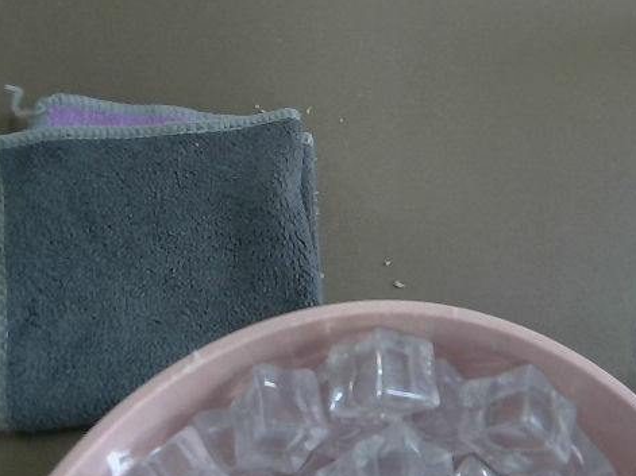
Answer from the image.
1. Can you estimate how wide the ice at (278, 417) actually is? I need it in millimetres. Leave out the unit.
27
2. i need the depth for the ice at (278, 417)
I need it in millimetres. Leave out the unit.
184
